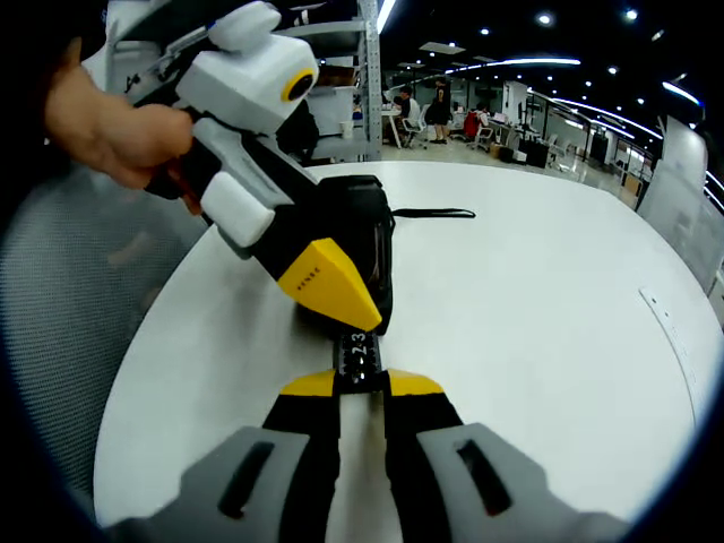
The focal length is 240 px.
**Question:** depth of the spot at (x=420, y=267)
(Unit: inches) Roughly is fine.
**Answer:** About 8 in.

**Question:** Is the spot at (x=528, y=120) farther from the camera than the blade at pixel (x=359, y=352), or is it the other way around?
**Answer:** The spot at (x=528, y=120), by depth.

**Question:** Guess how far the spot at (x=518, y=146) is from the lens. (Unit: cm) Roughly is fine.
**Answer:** 328 cm, roughly.

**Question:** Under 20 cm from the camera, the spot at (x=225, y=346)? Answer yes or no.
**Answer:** yes

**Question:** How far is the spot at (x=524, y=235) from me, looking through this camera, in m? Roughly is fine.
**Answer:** The depth is 0.24 m.

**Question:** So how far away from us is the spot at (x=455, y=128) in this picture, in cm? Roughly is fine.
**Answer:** I'd estimate 419 cm.

